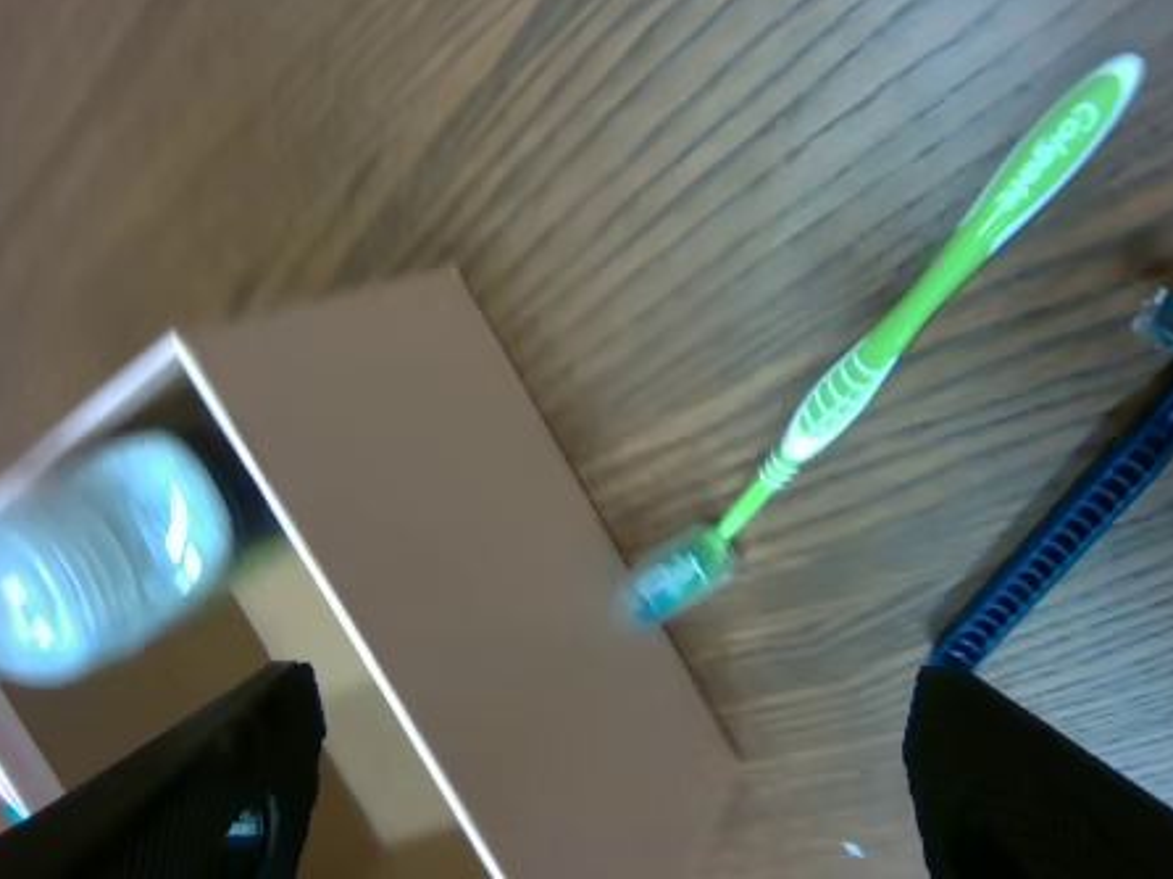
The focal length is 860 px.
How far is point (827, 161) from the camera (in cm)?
21.2
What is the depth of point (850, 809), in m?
0.26
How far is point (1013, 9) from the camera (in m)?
0.19
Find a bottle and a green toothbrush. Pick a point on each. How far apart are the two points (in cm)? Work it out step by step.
Bottle: pixel (101, 553), depth ≈ 19.2 cm
Green toothbrush: pixel (687, 567), depth ≈ 25.6 cm
Difference in the image plane ≈ 14.0 cm
Depth difference = 25.6 - 19.2 = 6.4 cm
Straight-line distance = √(difference in the image plane² + depth difference²) = √(14.0² + 6.4²) = 15.4 cm
